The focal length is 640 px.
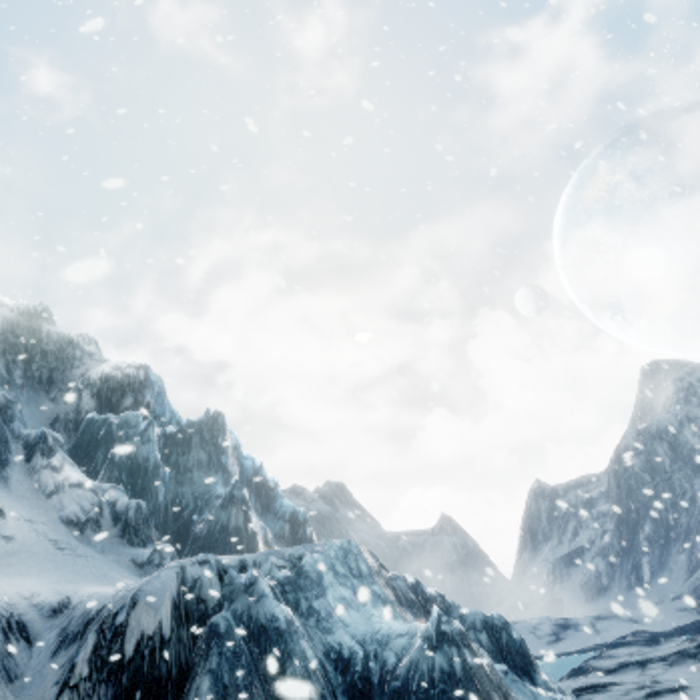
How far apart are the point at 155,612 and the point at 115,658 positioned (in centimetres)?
98

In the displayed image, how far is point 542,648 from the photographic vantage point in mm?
58434

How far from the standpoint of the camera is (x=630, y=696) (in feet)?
74.1

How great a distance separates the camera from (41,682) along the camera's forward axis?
41.2ft

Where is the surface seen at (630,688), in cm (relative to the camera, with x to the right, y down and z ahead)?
(910, 1083, 2347)

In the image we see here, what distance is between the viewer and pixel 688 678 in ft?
82.7

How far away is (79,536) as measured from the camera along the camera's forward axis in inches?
942

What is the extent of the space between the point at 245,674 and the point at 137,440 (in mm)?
20774

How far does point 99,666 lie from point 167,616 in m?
1.40

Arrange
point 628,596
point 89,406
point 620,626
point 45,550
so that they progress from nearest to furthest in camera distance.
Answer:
point 45,550
point 89,406
point 620,626
point 628,596

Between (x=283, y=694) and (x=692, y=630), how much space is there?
50.7 metres

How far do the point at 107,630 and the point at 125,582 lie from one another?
316 inches

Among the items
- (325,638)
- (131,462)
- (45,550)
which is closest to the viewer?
(325,638)

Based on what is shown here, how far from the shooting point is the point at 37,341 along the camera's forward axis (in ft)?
123

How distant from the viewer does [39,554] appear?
68.3 feet

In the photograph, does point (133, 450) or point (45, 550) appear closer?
point (45, 550)

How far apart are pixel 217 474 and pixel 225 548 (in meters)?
5.41

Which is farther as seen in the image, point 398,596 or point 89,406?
point 89,406

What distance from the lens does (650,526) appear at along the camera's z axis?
278 feet

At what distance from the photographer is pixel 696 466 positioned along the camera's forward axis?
8442 cm

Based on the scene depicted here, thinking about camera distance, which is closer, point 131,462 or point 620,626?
point 131,462

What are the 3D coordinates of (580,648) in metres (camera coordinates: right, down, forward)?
(17.42, 22.27, 54.16)

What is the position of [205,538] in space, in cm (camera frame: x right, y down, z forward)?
(-608, 750, 2761)
